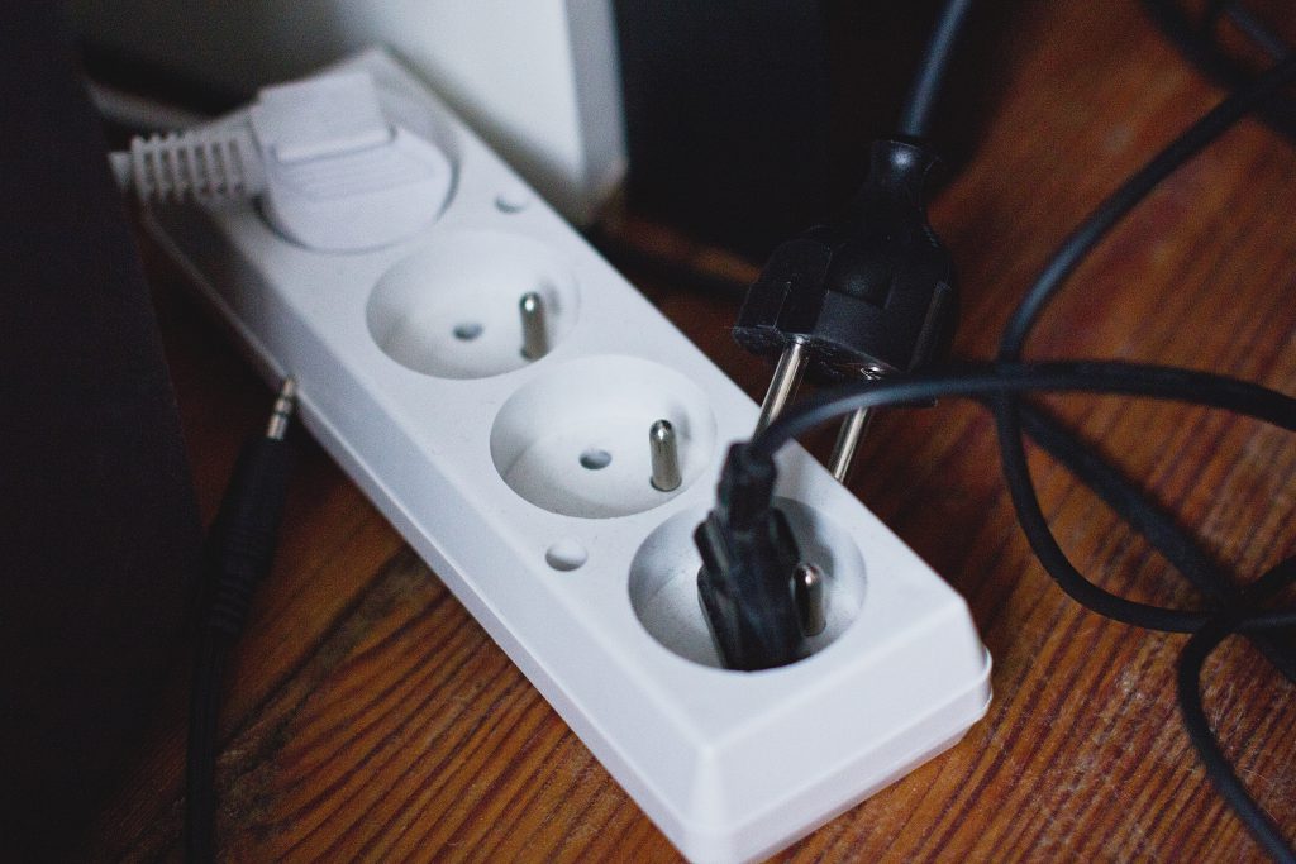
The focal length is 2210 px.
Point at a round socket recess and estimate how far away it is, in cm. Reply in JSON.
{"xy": [682, 564], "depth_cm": 36.1}
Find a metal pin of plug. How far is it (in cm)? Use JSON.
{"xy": [851, 437], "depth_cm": 36.2}
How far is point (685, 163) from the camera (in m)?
0.43
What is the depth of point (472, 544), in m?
0.36
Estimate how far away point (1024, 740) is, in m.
0.36
